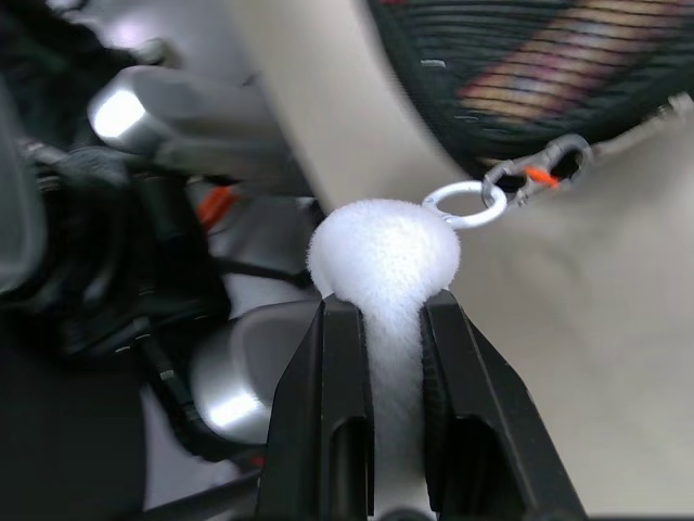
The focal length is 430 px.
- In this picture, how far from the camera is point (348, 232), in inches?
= 3
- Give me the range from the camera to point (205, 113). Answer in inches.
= 14
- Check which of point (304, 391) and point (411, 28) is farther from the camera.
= point (411, 28)
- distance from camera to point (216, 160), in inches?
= 14
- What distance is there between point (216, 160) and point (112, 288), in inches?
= 6
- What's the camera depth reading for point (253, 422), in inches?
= 10
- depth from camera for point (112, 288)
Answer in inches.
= 9
